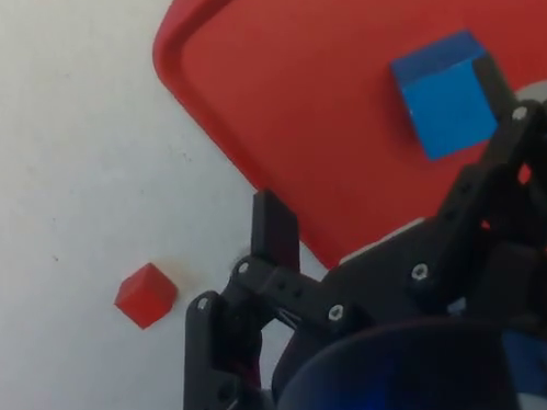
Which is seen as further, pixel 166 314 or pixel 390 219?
pixel 166 314

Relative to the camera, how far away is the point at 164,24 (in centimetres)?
38.5

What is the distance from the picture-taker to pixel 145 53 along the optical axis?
1.354ft

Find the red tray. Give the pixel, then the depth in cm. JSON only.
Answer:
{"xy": [291, 97], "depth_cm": 42.4}

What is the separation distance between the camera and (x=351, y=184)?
1.486 ft

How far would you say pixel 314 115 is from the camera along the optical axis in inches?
16.90

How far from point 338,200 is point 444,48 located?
0.123 metres

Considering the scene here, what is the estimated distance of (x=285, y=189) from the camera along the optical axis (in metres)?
0.455

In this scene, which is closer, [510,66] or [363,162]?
[510,66]

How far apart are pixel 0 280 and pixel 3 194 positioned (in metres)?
0.072

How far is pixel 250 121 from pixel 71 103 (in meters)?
0.113

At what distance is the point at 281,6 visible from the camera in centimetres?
39.7

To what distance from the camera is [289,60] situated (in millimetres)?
413

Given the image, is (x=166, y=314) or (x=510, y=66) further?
(x=166, y=314)

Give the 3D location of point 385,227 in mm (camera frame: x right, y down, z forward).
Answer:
(79, 16, 468)

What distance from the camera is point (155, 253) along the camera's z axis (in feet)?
1.580

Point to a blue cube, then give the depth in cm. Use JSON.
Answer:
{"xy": [446, 94], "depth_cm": 37.1}

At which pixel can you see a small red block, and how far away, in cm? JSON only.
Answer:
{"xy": [146, 294], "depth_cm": 46.4}

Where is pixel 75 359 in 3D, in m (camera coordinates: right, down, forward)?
(-0.157, 0.122, 0.528)

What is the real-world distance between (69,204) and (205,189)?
9.5 cm
